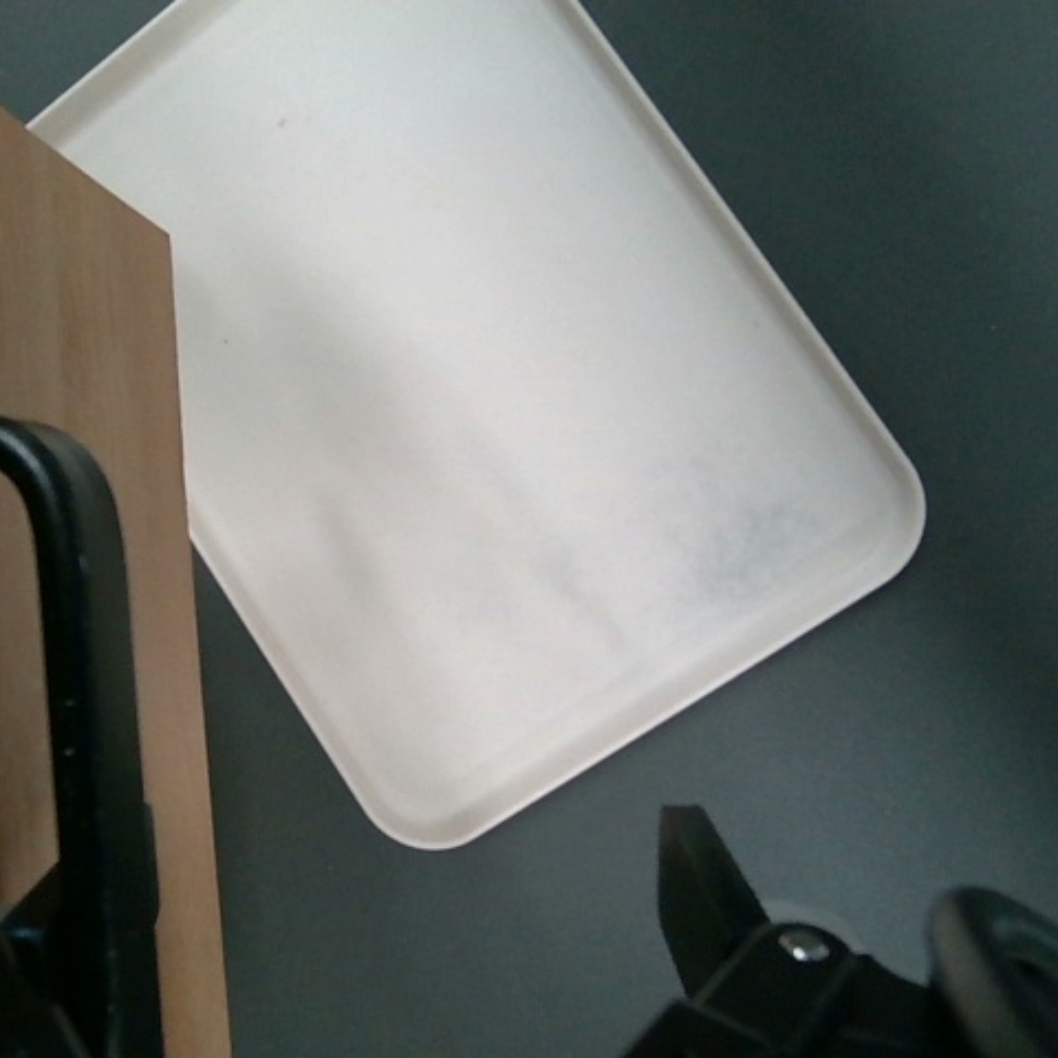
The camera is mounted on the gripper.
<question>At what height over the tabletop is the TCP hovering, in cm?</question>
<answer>21.6 centimeters</answer>
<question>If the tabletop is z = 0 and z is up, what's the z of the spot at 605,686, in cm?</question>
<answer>0.0 centimeters</answer>
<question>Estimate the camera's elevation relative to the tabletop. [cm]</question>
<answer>36.6 centimeters</answer>
